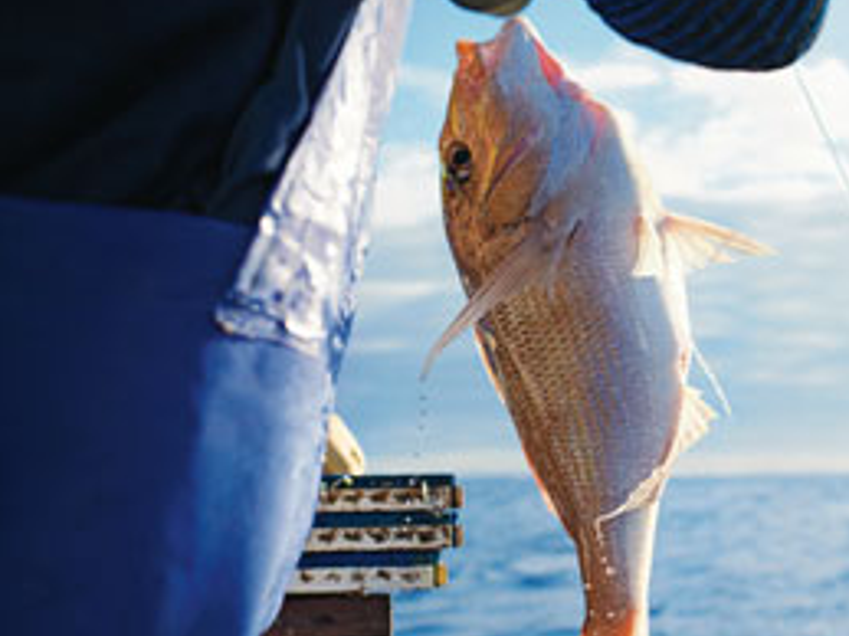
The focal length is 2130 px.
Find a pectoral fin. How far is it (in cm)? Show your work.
Position in the image: (509, 280)
Opposite edges: (424, 362), (572, 227)
Apparent size = sqrt((572 - 424)^2 + (362 - 227)^2) = 200 px
Actual size: about 12.5 cm
Distance from the camera = focal length * actual size / apparent size = 2130 * 12.5 / 200 = 133.1 cm
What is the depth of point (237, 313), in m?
0.766
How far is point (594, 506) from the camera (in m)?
1.371
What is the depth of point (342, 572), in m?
1.286
